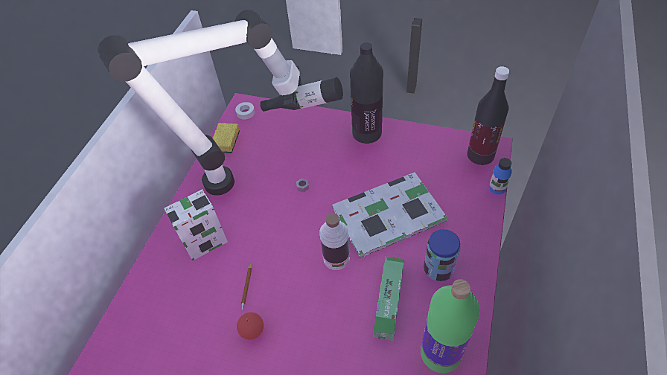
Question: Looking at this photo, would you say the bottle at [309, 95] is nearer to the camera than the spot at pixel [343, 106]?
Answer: Yes

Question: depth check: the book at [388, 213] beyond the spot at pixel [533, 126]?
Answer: No

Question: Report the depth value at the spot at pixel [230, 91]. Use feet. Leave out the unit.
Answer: 9.4

